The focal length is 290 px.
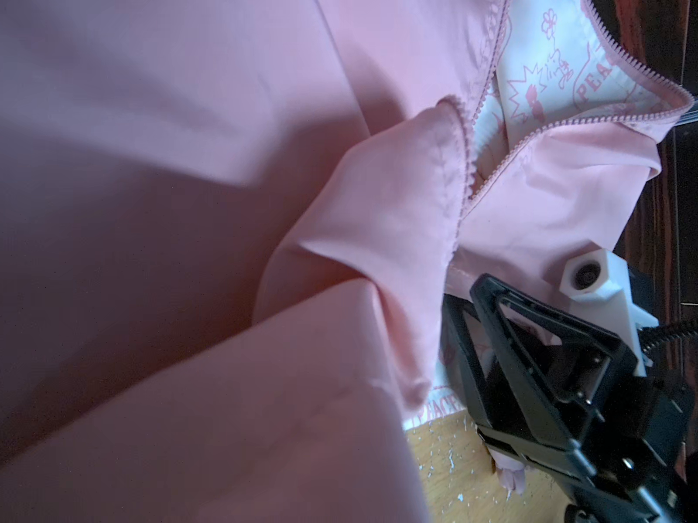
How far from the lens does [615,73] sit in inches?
7.11

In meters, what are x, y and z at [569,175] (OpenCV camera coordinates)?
(0.149, -0.054, 0.191)

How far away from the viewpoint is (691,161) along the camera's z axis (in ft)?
1.751

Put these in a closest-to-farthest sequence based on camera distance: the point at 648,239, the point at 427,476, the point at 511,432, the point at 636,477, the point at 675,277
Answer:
the point at 636,477, the point at 511,432, the point at 427,476, the point at 675,277, the point at 648,239

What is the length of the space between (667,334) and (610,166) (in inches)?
4.40

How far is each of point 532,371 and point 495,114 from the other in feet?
0.506

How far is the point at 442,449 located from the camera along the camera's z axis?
0.203 metres

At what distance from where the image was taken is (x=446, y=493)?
203mm

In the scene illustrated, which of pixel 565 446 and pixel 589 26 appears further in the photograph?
pixel 589 26

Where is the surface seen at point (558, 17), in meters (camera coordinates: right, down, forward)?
(0.126, -0.138, 0.173)

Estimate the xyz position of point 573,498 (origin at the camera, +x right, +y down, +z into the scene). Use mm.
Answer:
(124, 123, 152)

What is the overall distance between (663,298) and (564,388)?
615 mm

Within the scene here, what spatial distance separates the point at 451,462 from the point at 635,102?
0.265 m

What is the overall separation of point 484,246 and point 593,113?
102mm

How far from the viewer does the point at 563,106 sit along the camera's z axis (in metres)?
0.186

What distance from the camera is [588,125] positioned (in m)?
0.181

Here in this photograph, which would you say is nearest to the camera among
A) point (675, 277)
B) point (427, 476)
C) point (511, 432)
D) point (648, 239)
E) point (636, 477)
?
point (636, 477)

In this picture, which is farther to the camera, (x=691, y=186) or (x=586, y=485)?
(x=691, y=186)

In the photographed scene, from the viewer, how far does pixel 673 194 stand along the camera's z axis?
0.543m

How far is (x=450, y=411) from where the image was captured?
20.3 centimetres

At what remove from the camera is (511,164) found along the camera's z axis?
177 mm

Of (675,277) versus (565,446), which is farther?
(675,277)

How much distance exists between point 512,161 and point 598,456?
0.487 feet
